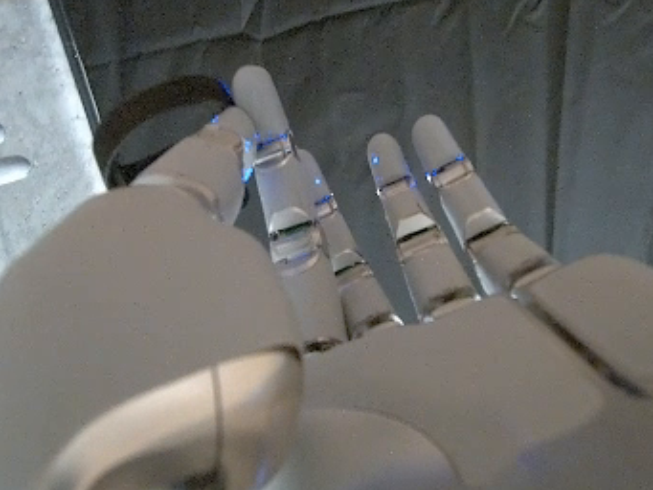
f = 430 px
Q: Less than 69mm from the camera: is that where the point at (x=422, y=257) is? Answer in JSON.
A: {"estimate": false}
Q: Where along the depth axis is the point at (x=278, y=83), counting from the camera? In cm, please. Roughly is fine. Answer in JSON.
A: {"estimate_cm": 61}
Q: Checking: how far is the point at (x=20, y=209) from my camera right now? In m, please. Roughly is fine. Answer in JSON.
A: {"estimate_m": 0.71}
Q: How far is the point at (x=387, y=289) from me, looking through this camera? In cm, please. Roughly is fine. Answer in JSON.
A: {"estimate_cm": 65}
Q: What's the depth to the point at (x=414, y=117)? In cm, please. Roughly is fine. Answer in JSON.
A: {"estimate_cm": 55}
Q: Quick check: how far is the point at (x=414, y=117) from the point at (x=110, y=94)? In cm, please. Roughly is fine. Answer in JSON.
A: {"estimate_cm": 55}
